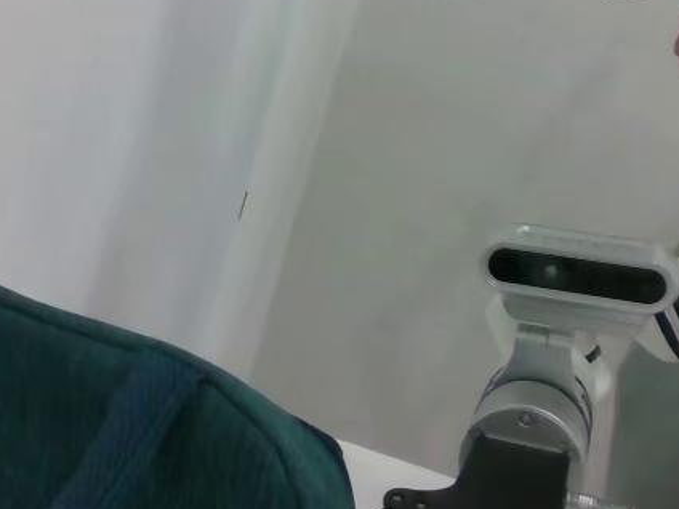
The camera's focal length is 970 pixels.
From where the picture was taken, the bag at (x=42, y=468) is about 23 cm away.
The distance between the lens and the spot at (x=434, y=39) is 160 cm.
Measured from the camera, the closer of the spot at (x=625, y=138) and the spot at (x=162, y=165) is the spot at (x=162, y=165).
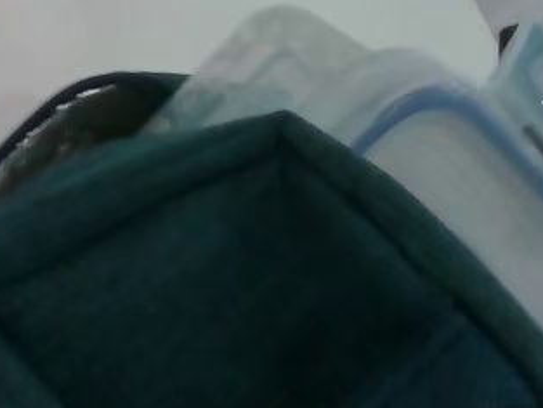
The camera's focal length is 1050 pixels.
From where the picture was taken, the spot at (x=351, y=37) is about 63 cm away.
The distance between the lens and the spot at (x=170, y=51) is 48 cm.
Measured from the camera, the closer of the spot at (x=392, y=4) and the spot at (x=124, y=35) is the spot at (x=124, y=35).
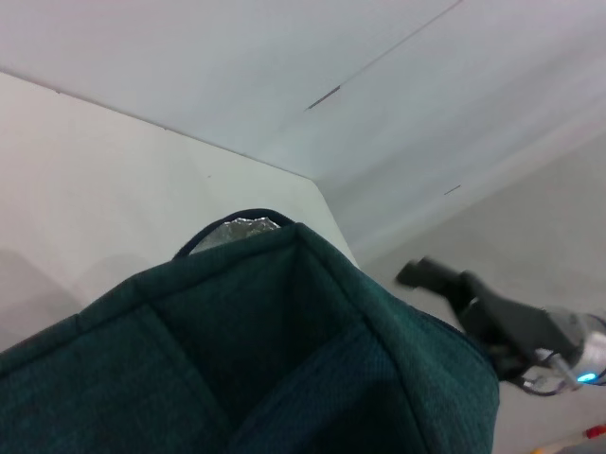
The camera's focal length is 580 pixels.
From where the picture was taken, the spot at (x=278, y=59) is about 53 cm away.
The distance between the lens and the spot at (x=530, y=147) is 120 cm.
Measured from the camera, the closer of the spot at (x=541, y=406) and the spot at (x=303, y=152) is the spot at (x=303, y=152).
